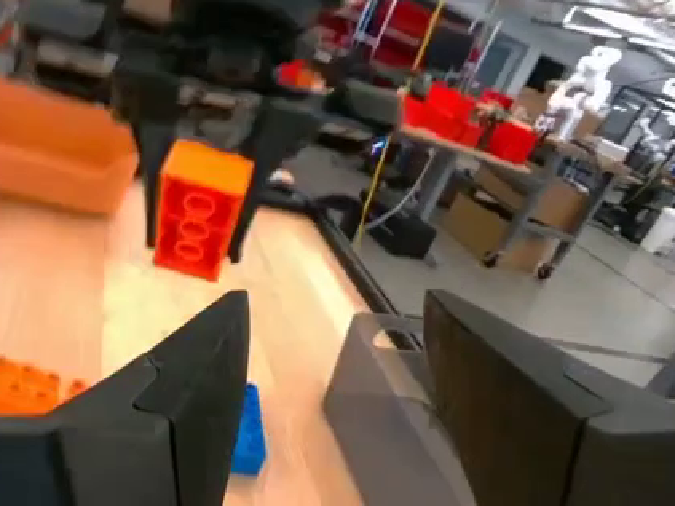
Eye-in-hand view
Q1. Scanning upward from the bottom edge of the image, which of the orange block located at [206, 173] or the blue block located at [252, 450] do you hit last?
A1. The orange block

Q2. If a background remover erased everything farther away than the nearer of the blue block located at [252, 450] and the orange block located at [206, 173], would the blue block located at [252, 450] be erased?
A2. Yes

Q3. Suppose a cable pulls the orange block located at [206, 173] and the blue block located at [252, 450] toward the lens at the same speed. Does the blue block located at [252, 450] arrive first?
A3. No

